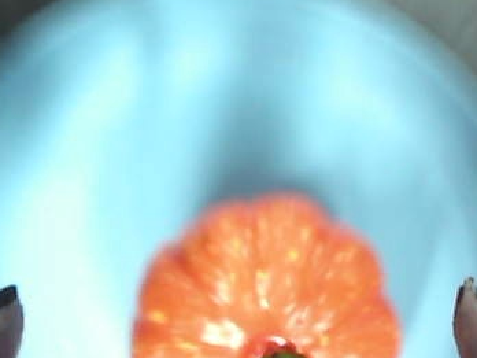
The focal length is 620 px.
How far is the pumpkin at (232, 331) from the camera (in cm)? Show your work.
Actual size ~ 7.1 cm
Edge pixels: (132, 325), (401, 343)
Size in pixels = sqrt((401 - 132)**2 + (343 - 325)**2) = 270 px
Depth = focal length * actual size / size in pixels = 620 * 7.1 / 270 = 16.3 cm
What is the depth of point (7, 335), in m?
0.120
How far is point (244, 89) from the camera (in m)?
0.214
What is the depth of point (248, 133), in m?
0.215
